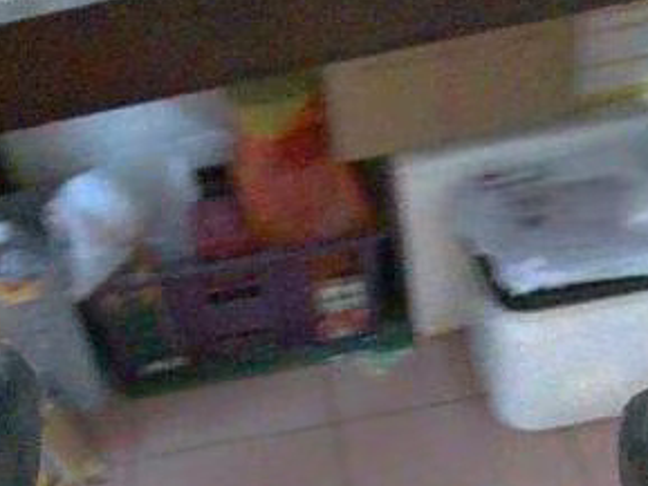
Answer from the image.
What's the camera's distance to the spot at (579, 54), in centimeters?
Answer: 113.9 cm
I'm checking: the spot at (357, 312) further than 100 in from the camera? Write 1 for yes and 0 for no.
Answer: 0
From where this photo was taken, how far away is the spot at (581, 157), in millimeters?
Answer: 1106 mm
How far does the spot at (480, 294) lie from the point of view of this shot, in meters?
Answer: 1.031 m
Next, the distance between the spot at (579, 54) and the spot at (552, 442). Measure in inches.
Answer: 18.5 in
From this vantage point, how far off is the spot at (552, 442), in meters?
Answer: 1.102 m
